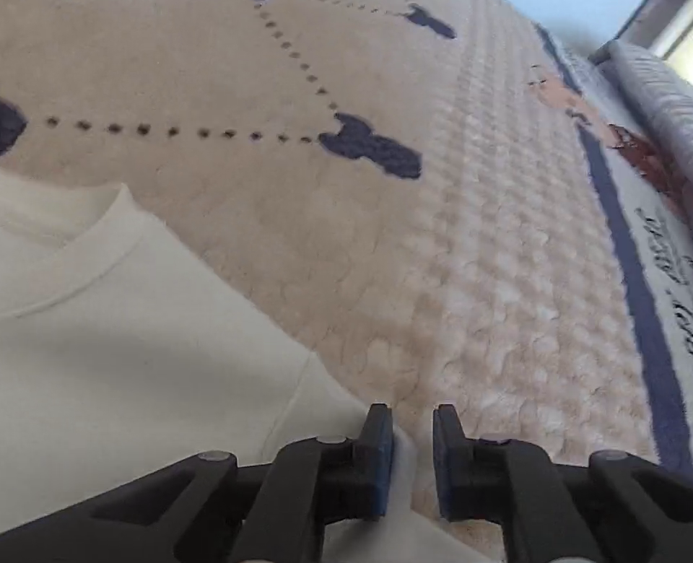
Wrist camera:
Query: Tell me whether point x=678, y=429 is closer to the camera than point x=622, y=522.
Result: No.
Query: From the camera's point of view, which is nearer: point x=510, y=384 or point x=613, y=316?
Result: Point x=510, y=384.
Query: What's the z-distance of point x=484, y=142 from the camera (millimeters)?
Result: 358 millimetres.
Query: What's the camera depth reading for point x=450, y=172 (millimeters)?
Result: 304 millimetres.
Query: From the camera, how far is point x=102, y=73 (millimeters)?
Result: 230 millimetres.
